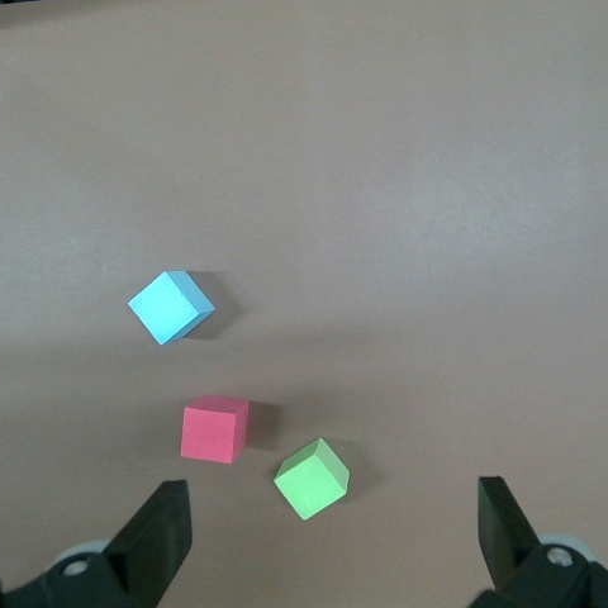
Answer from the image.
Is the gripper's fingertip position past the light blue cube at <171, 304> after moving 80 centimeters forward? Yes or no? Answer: Yes.
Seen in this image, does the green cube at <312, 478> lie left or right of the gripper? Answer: Left.
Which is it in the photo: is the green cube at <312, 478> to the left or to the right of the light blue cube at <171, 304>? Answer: Right.
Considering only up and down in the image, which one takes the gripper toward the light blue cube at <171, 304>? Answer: Up.
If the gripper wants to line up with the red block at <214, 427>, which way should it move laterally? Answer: Left.
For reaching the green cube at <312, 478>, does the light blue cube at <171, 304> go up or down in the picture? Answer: Down.
